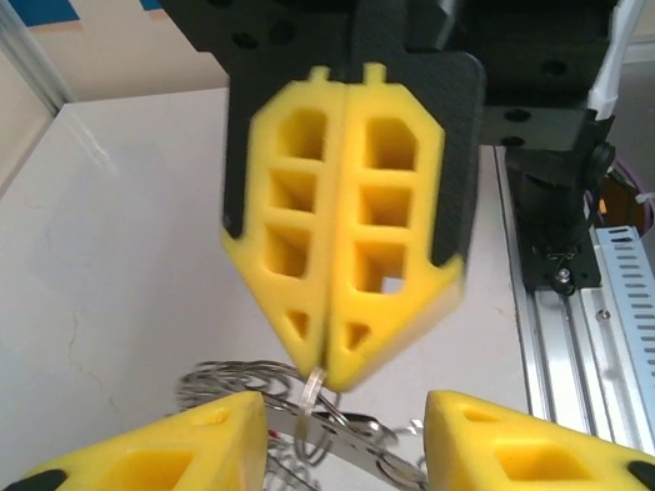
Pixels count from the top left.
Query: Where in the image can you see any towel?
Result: No towel in this image.
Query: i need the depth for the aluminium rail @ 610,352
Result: 42.8 cm.
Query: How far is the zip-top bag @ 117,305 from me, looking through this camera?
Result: Not in view.
